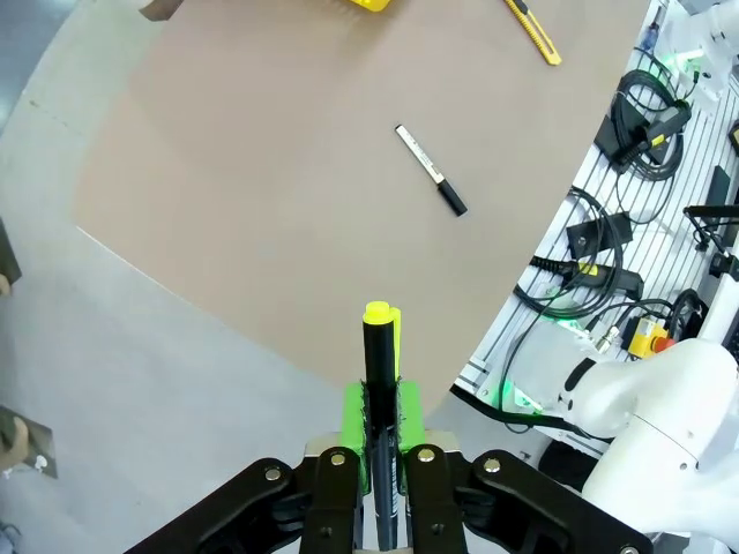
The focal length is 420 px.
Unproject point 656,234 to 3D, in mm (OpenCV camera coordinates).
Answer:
(597, -95, 716)

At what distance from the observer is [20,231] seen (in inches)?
49.91

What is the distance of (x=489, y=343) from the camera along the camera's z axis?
0.700 metres

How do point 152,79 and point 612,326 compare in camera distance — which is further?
point 612,326

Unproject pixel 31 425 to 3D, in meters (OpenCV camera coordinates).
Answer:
(-1.522, 0.655, 1.367)

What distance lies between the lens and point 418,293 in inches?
20.89

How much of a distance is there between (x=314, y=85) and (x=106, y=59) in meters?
1.350

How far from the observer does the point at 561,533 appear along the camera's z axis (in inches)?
2.96

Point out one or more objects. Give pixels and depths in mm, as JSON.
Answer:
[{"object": "tabletop", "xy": [266, 172], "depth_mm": 491}, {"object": "thin black pen", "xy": [379, 346], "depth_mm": 136}, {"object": "utility knife", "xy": [535, 29], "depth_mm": 490}, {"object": "marker", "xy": [452, 197], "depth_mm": 509}]

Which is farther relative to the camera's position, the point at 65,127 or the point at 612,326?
the point at 65,127

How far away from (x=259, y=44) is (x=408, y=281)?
364 millimetres

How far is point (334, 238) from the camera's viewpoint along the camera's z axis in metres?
0.510

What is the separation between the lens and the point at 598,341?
67.1 centimetres

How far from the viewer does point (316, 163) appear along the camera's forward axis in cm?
49.6

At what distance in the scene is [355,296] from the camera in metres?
0.522

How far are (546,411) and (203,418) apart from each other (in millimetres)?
1278

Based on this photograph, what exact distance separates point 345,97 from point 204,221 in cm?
23.4
